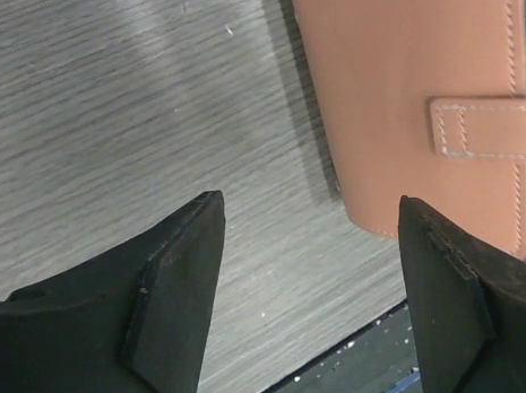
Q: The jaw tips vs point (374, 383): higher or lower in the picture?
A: higher
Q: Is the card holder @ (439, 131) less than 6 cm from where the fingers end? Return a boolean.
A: true
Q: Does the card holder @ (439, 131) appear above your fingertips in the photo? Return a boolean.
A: true
